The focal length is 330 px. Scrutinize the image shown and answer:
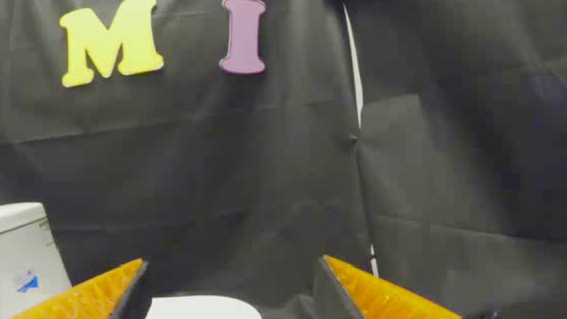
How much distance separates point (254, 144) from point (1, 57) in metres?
1.113

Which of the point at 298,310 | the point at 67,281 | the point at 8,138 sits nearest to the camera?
the point at 67,281

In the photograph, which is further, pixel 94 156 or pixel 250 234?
pixel 250 234

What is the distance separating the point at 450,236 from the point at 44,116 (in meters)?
1.368

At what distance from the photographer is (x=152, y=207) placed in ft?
3.599

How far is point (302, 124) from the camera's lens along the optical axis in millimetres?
1132

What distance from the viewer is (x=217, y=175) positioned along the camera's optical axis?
3.768 feet

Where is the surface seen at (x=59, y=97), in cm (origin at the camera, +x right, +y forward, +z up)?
(-80.4, 94.9, 24.8)

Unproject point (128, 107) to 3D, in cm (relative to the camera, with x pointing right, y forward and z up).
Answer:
(-53.4, 102.3, 20.3)

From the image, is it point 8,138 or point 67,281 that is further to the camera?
point 8,138

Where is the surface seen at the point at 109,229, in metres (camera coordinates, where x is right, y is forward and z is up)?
(-0.633, 1.059, -0.313)

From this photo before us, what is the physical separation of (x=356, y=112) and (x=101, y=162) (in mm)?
907

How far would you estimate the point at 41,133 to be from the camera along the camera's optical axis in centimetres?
94.6

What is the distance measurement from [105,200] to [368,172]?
920 millimetres

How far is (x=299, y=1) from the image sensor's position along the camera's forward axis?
3.481 ft

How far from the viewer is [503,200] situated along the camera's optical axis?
0.584 m

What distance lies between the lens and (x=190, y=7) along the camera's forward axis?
1024 millimetres

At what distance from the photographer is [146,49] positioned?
3.282 feet

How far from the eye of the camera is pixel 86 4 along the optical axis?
3.028 feet

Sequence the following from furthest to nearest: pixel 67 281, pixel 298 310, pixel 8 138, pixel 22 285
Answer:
1. pixel 298 310
2. pixel 8 138
3. pixel 67 281
4. pixel 22 285

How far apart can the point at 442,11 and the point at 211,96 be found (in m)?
0.810

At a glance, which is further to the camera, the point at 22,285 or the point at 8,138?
the point at 8,138

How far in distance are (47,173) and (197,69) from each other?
719 mm
